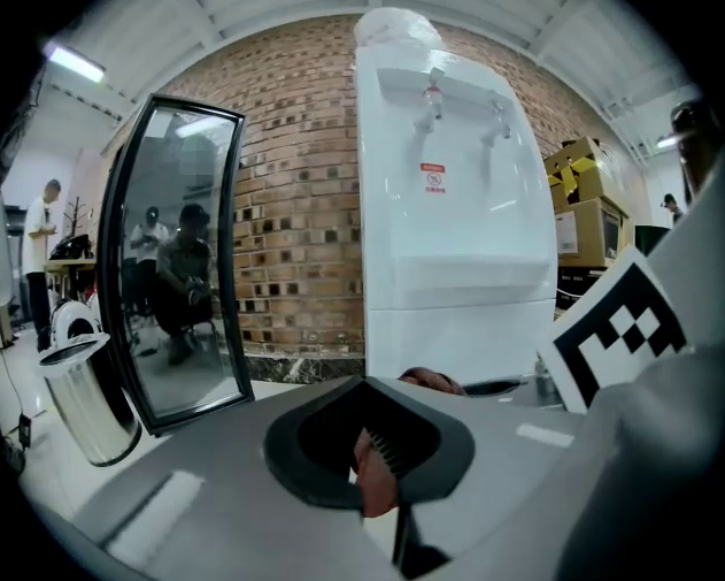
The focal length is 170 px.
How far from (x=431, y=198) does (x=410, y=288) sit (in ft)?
0.399

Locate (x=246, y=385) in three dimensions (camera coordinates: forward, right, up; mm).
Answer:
(455, -376, -311)

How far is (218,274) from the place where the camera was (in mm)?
420

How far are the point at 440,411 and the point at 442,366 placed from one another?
147mm

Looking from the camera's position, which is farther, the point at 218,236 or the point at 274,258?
the point at 274,258

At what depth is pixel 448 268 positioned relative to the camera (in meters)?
0.174

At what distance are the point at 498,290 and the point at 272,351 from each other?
0.724 metres

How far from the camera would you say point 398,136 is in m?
0.185

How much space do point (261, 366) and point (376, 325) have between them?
0.661m

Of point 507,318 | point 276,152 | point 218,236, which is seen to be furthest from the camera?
point 276,152

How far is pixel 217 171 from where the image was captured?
14.89 inches

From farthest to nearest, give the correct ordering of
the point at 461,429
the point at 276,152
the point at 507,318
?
the point at 276,152 → the point at 507,318 → the point at 461,429

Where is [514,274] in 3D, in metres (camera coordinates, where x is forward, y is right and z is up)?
(0.175, 0.189, 0.020)

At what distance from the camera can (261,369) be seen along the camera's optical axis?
61.1 cm

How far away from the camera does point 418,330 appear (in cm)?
18.3

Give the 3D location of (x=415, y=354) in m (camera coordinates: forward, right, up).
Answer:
(0.186, 0.060, -0.073)

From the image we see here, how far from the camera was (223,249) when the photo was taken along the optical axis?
416 millimetres

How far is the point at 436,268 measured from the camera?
0.569 feet

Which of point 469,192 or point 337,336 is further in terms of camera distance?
point 337,336

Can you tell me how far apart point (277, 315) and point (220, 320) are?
0.207 m

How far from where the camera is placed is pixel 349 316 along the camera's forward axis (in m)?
0.606

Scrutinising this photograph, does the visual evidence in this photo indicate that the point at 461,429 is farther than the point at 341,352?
No

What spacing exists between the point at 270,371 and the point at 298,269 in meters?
0.425
